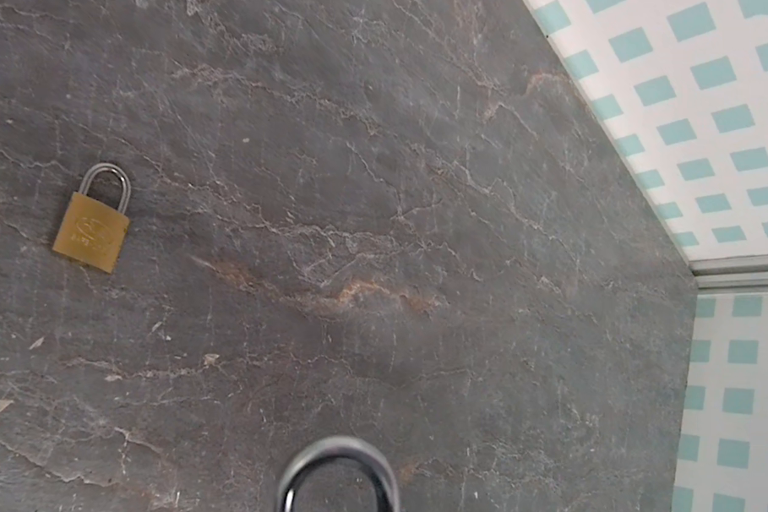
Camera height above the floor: 24.7 cm.
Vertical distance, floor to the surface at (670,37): 6.6 cm.
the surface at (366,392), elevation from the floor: 0.0 cm.
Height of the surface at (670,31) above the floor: 6.9 cm.
